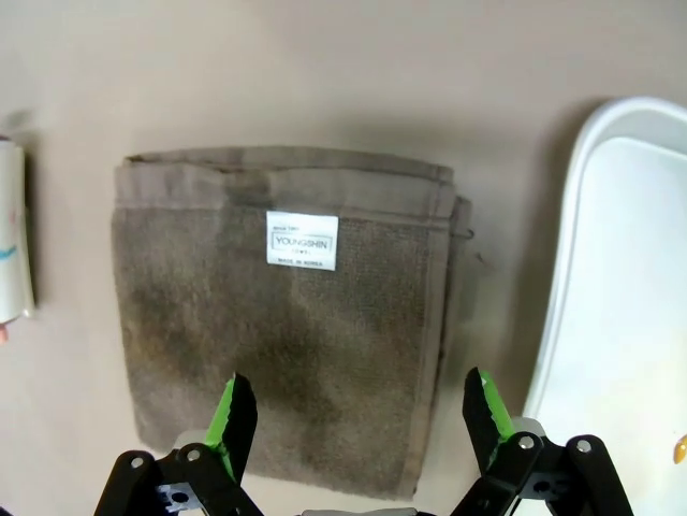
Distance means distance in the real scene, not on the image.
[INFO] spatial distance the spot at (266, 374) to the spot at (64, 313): 140 mm
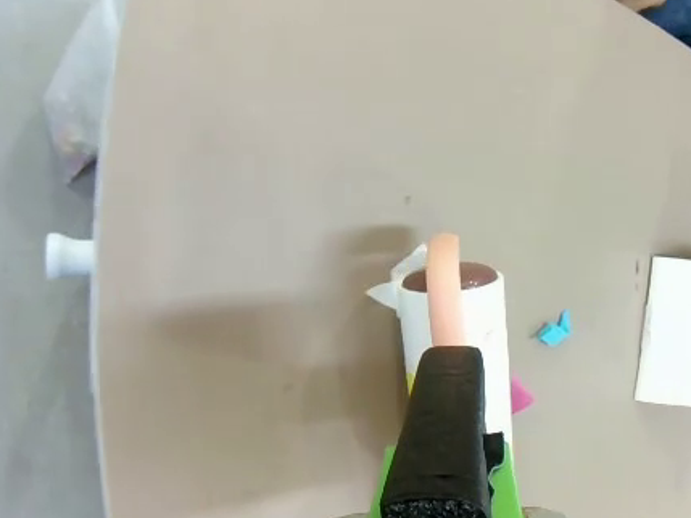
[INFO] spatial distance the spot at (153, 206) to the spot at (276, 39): 81 mm
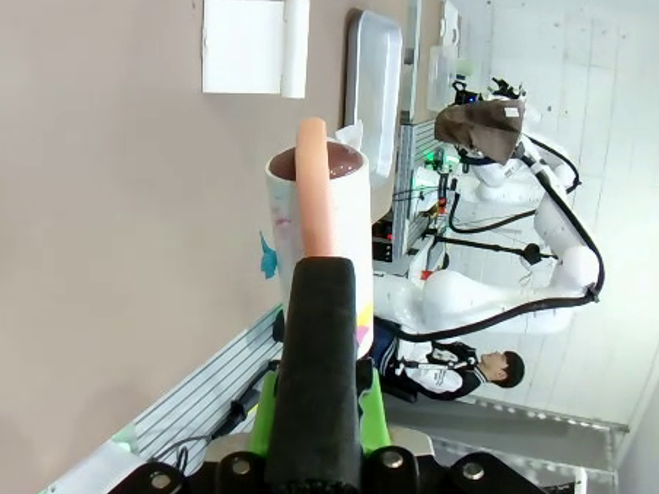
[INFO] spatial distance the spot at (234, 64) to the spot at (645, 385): 4463 mm
